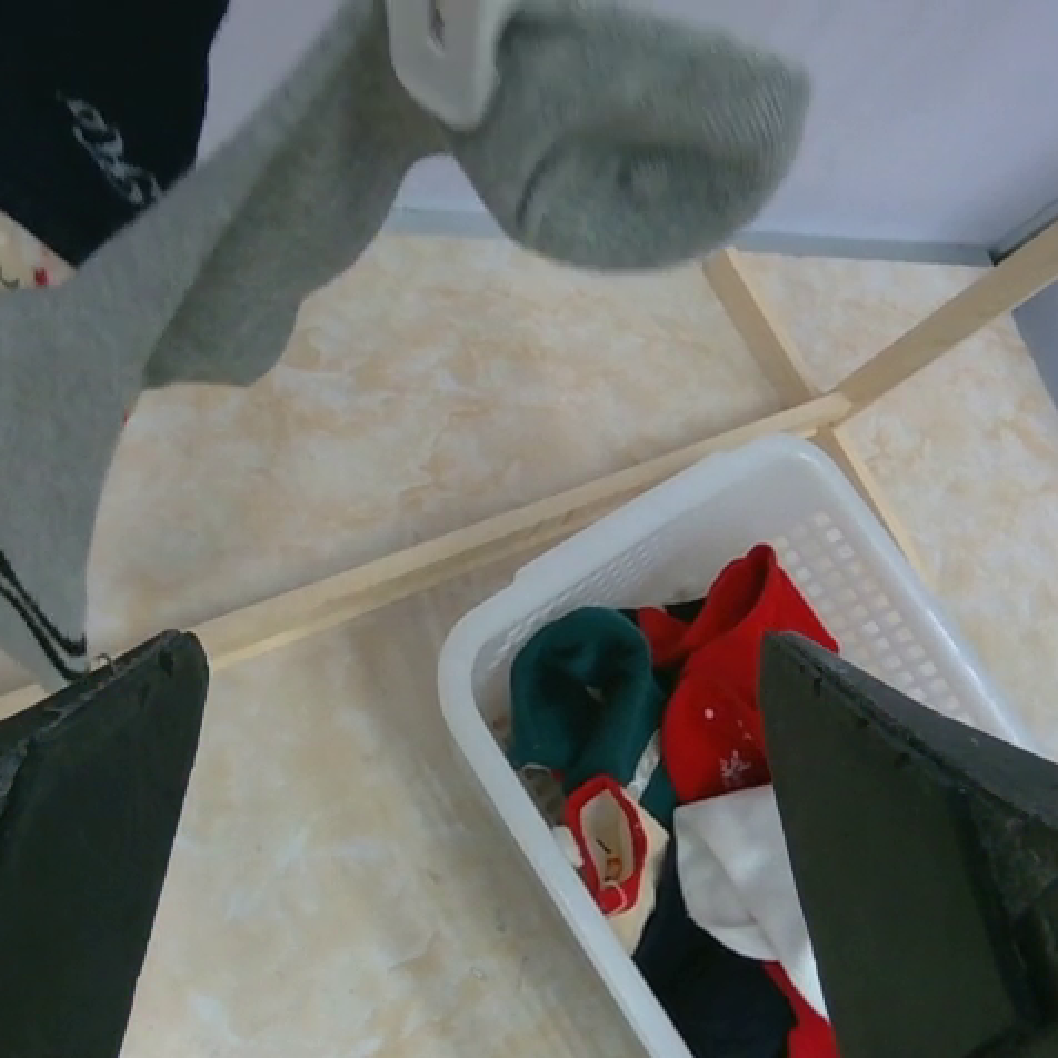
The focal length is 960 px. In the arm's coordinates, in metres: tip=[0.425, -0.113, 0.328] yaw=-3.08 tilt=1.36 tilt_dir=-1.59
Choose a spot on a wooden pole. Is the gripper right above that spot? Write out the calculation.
Wooden pole: at (476, 556)
Where the gripper would land: (220, 892)
Gap right in the image ≈ 0.108 m
Gap up in the image ≈ 0.168 m
Image right, in the arm's axes = (cos(yaw), sin(yaw)) = (cos(-3.08), sin(-3.08)) = (-0.998, -0.062)
Image up, in the arm's axes = (-sin(yaw), cos(yaw)) = (0.062, -0.998)
Move = gap right × image right + gap up × image up = 0.108 × (-0.998, -0.062) + 0.168 × (0.062, -0.998) = (-0.097, -0.174) m
New position = tip + move = (0.425, -0.113) + (-0.097, -0.174) = (0.328, -0.287) m
Length of the move = √((-0.097)² + (-0.174)²) = 0.199 m
Lined up (within 0.02 m)? 0.199 ≥ 0.02, so no
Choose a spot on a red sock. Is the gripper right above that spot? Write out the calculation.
Red sock: at (732, 667)
Where the gripper would land: (220, 892)
Gap right in the image ≈ 0.219 m
Gap up in the image ≈ 0.104 m
Image right, in the arm's axes = (cos(yaw), sin(yaw)) = (cos(-3.08), sin(-3.08)) = (-0.998, -0.062)
Image up, in the arm's axes = (-sin(yaw), cos(yaw)) = (0.062, -0.998)
Move = gap right × image right + gap up × image up = 0.219 × (-0.998, -0.062) + 0.104 × (0.062, -0.998) = (-0.212, -0.117) m
New position = tip + move = (0.425, -0.113) + (-0.212, -0.117) = (0.213, -0.230) m
Length of the move = √((-0.212)² + (-0.117)²) = 0.242 m
Lined up (within 0.02 m)? 0.242 ≥ 0.02, so no
